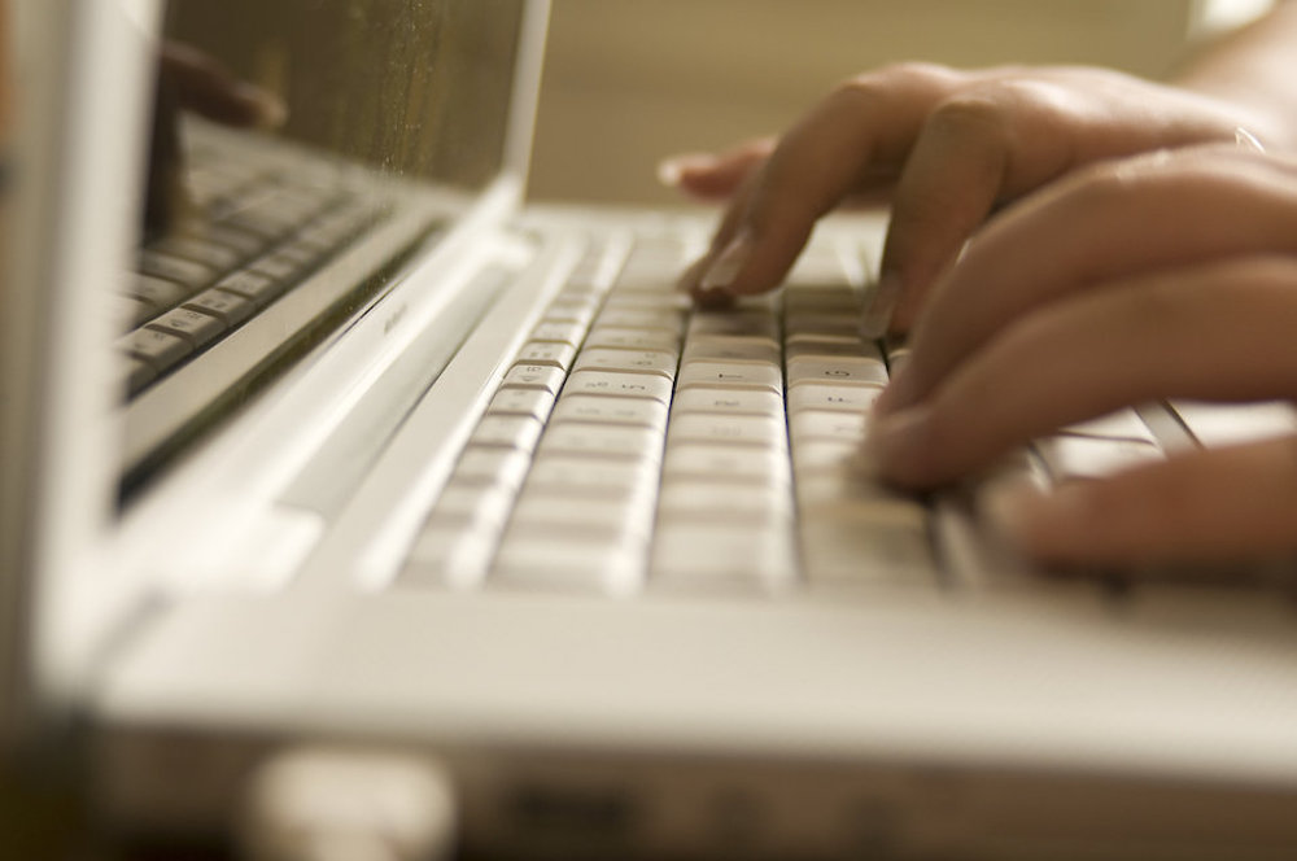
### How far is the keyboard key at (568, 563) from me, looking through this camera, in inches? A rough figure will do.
That's 8 in.

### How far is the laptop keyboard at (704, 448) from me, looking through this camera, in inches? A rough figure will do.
That's 9 in.

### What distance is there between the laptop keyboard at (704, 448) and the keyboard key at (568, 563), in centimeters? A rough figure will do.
My estimate is 4 cm.

